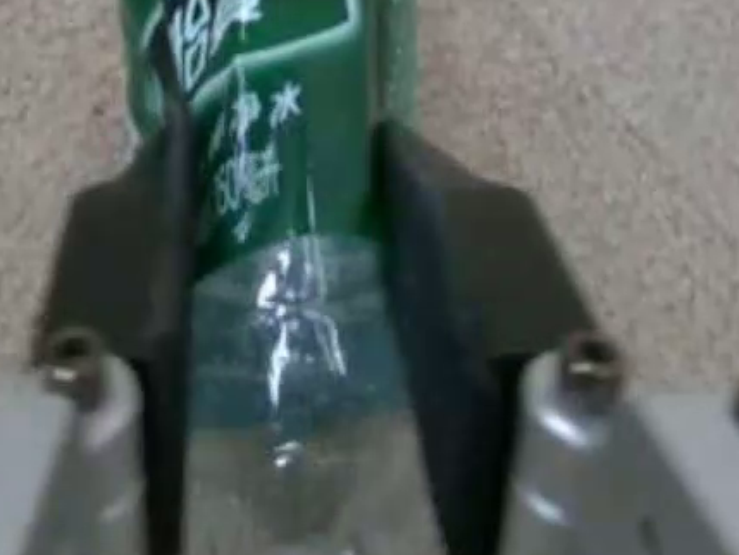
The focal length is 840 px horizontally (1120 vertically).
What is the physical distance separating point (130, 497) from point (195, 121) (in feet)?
0.168

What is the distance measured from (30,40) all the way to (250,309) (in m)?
0.098

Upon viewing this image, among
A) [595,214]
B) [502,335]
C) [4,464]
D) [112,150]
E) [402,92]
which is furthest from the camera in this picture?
[595,214]

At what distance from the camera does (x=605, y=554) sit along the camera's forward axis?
8.8cm

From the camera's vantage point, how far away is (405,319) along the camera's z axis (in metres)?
0.112

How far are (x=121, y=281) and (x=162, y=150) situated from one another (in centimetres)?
2.5

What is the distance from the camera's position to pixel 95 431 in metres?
0.078

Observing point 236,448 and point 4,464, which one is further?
point 236,448

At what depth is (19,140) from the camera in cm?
17.3

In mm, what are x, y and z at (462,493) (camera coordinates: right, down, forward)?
(10, 17, 96)

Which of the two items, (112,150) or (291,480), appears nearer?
(291,480)

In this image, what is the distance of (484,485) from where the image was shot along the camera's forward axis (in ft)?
0.313

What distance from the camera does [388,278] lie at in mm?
119

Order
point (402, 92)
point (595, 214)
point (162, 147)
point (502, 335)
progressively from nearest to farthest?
point (502, 335) → point (162, 147) → point (402, 92) → point (595, 214)

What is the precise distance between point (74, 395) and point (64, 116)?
111 mm

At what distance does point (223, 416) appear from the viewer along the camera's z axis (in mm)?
116

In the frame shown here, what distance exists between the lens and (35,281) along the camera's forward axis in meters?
0.165

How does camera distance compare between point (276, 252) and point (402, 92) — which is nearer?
point (276, 252)

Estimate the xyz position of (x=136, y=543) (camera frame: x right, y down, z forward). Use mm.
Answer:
(-24, 21, 86)

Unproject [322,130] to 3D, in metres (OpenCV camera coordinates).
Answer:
(-0.007, -0.016, 0.121)

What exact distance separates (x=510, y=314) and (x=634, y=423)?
0.056ft

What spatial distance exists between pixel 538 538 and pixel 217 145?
59 millimetres

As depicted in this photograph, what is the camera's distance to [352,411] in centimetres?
11.7
